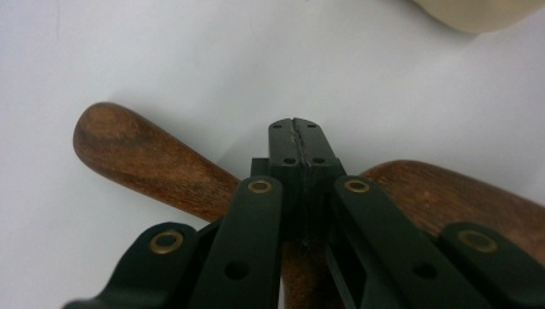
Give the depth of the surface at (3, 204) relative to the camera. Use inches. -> Around 5.6 in.
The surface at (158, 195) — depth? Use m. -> Around 0.111 m.
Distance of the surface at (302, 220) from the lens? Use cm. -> It's about 8.5 cm away.
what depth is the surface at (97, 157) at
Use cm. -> It's about 11.1 cm away.
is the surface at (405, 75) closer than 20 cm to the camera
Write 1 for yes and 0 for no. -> 1
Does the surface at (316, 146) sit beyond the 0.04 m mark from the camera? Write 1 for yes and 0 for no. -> 1
